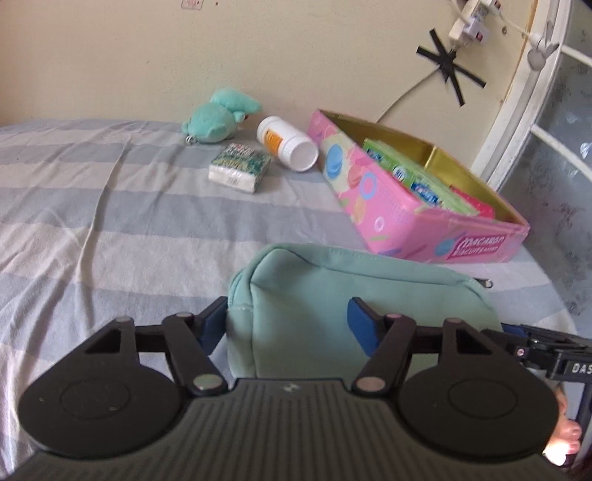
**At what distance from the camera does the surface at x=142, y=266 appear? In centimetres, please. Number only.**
18.6

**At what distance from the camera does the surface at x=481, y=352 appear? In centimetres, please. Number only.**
7.0

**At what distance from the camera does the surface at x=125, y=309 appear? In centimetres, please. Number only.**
15.6

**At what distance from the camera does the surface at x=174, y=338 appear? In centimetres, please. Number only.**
7.9

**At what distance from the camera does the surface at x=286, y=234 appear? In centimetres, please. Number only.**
25.7

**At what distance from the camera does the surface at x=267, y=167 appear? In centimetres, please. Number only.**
32.9

